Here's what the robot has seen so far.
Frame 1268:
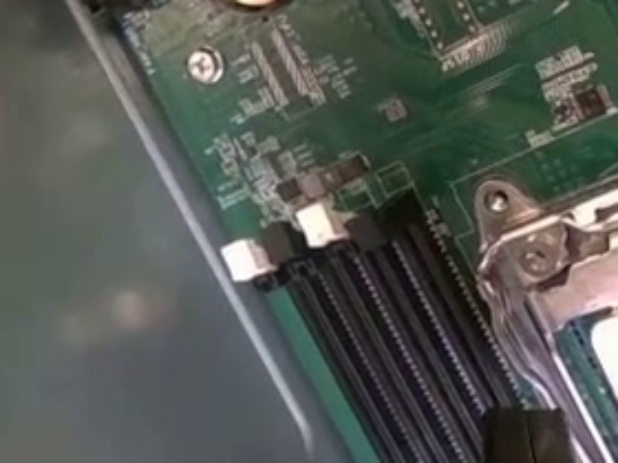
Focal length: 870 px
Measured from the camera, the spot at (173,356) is 7.3 inches away.
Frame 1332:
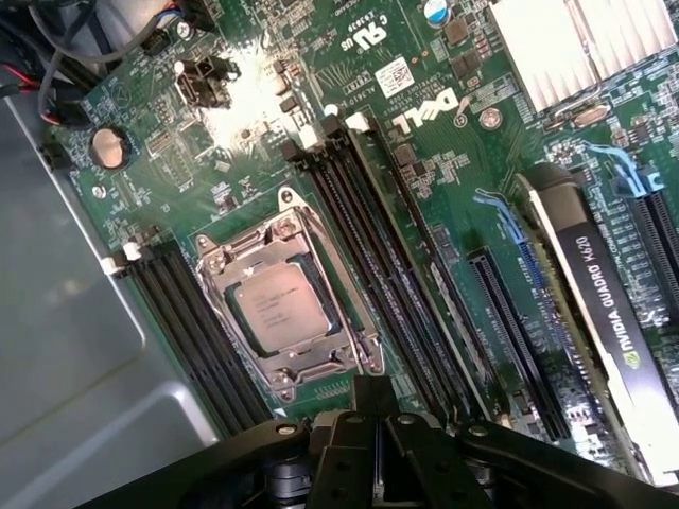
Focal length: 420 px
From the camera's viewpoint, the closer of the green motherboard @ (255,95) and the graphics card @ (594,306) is the graphics card.
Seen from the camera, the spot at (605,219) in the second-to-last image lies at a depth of 6.2 inches.
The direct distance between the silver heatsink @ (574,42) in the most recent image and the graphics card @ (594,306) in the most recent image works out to 3.7 inches.
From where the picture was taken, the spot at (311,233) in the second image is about 7.7 inches away.
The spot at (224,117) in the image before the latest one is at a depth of 7.8 inches.
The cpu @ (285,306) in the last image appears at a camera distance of 8.1 inches.
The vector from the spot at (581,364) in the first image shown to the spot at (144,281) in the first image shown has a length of 3.6 inches.
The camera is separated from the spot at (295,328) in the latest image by 8.2 inches.
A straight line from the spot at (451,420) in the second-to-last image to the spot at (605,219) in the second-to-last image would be 2.4 inches long.
